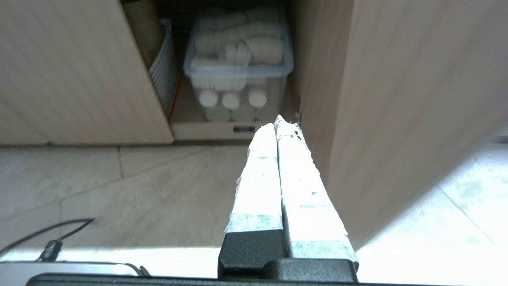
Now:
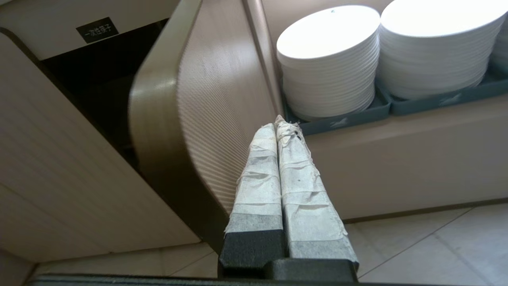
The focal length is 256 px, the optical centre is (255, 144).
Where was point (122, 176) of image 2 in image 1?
[98, 14]
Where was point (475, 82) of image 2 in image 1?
out of view
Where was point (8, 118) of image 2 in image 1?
out of view
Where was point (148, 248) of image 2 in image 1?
[103, 143]
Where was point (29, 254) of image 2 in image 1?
out of view
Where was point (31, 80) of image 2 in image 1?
out of view
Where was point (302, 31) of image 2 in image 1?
out of view
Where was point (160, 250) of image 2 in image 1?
[118, 149]
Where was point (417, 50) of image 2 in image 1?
out of view
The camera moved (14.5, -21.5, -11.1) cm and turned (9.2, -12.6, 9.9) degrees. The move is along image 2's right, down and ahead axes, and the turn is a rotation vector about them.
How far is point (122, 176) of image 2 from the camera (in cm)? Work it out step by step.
Match in image 1: (98, 14)
Lens distortion: small
With the camera's turn undone = (98, 14) rotated by (-9.2, 12.6, -9.9) degrees = (160, 92)
Shift in y = 92 - 176 = -84 px
Pixels from centre = 92 - 144 = -52 px
Depth = (focal length · move down - pixels from centre · move ahead) / shift = (256 · (-21.5) - (-52) · (-11.1)) / (-84) = (-5504 - 577.2) / (-84) = -6081.2 / (-84) = 72.4 cm
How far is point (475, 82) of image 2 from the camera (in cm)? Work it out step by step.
Match in image 1: out of view, so can't triangulate
Depth ≈ 60.4 cm
